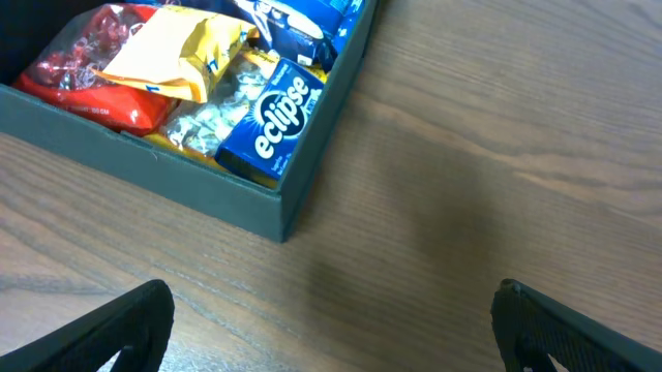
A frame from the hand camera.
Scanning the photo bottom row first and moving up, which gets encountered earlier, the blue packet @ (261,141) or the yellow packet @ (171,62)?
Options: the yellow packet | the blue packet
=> the blue packet
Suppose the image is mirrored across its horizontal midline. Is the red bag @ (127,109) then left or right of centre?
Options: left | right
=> left
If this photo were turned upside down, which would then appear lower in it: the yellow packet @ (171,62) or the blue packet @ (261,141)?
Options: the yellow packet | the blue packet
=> the yellow packet
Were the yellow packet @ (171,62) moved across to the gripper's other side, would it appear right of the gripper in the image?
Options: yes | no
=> yes
